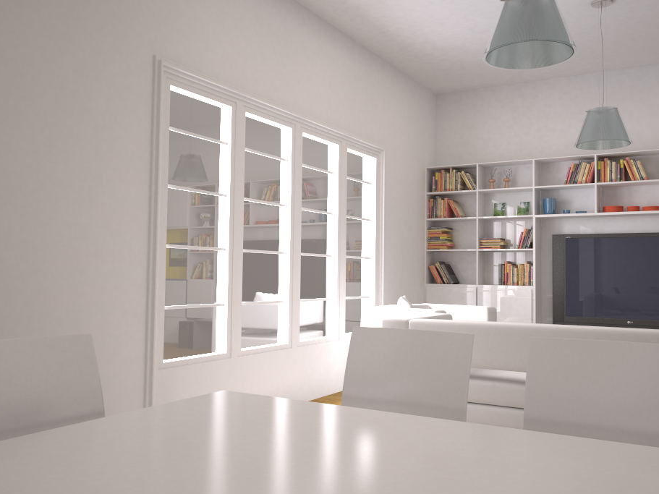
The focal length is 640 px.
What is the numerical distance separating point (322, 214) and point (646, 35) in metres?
3.64

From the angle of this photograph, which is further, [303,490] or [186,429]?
[186,429]

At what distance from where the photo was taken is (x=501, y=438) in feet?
5.22

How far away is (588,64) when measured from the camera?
279 inches

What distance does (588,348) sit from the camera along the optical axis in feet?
6.64

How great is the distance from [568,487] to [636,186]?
662 centimetres

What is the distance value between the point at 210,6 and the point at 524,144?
14.9 feet

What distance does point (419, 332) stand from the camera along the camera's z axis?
233 cm

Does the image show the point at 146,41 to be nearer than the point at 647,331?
No

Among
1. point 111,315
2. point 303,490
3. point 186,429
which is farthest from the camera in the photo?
point 111,315

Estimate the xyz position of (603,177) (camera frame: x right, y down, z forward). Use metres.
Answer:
(3.02, -0.76, 7.01)

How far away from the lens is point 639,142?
7.12 meters

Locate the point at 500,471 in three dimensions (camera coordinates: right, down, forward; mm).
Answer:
(353, 464, 1326)

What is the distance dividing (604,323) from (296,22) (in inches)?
181

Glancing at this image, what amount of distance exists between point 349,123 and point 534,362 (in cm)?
462

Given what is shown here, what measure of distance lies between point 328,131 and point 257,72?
1.11 metres

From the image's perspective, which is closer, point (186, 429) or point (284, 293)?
point (186, 429)

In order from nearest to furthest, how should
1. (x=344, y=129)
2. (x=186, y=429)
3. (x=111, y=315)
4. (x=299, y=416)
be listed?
(x=186, y=429)
(x=299, y=416)
(x=111, y=315)
(x=344, y=129)

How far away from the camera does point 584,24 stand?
600cm

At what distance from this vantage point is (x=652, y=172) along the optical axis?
6.96 meters

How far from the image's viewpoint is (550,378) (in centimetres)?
203

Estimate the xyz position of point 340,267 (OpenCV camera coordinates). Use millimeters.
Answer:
(105, 202, 6191)

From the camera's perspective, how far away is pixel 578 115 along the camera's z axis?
747 centimetres
